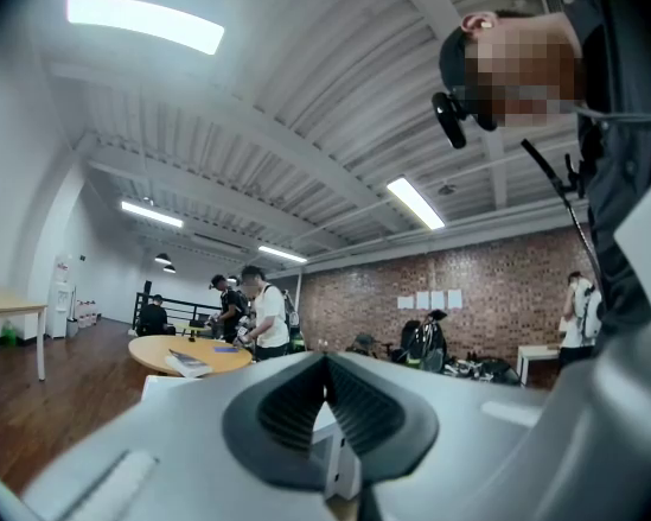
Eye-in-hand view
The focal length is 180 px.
How far from the surface at [295, 255] is the surface at [414, 248], in feet? Leave out the unit. Answer: 8
Estimate how far from the lens the surface at [414, 248] is. (Unit: feet) Leave out the unit. Answer: 10
Where along the depth axis is the surface at [283, 221], counting from the camera, in feet? Leave out the unit. Answer: 10
The surface at [337, 305] — depth, in feet? Leave out the unit. Answer: 13
What's the distance from my viewpoint to the surface at [208, 146], in feet? Leave out the unit. Answer: 6
